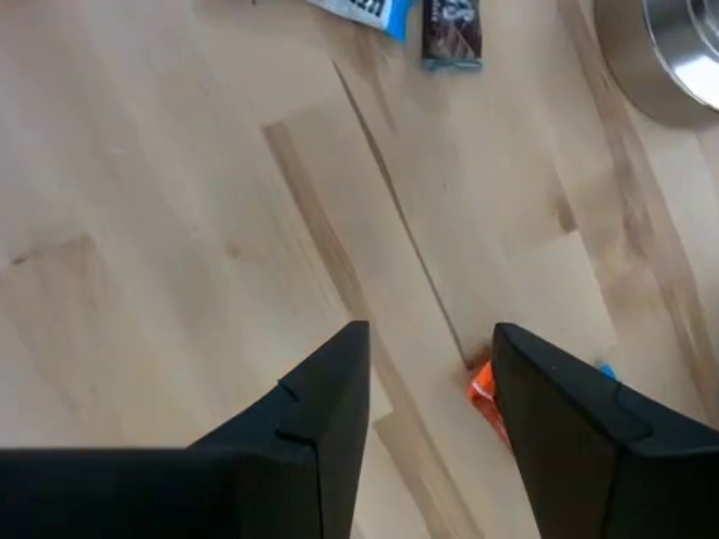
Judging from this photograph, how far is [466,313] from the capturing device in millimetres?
252

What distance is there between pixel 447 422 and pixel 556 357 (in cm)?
18.7

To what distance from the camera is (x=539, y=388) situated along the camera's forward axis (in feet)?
0.26

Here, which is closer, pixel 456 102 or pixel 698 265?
pixel 456 102

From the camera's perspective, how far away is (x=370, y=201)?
0.24 m

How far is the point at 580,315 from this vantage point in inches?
10.27

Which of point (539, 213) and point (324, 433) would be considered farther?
point (539, 213)

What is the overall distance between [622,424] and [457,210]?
0.627 feet

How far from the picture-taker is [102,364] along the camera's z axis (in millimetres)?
231

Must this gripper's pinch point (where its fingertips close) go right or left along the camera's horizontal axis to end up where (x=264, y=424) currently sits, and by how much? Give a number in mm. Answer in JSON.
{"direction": "left", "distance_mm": 32}

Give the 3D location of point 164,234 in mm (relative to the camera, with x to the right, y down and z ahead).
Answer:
(-88, -16, 228)

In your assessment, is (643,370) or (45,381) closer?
(45,381)

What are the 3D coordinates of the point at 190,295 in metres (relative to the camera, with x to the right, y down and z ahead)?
(-0.077, 0.012, 0.232)

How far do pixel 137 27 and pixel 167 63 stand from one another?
18 mm

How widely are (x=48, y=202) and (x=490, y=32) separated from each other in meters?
0.22

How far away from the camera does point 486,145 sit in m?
0.24

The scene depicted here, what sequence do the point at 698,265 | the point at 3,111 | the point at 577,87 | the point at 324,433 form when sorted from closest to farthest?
the point at 324,433 → the point at 3,111 → the point at 577,87 → the point at 698,265

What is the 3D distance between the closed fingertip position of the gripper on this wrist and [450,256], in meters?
0.14

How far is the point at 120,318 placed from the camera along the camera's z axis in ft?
0.75

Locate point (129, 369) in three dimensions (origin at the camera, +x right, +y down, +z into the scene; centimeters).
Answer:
(-10.5, 4.6, 23.3)

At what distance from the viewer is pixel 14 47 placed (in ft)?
0.69

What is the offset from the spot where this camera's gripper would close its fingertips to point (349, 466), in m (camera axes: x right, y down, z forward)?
(-0.021, 0.015, -0.026)

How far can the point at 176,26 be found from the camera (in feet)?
0.71

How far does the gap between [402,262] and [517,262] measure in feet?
0.20

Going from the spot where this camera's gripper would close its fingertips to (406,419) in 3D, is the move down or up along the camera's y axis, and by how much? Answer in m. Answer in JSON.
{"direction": "down", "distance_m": 0.061}

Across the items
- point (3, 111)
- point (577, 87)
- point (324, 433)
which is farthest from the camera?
point (577, 87)

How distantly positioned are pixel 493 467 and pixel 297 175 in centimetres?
18.8
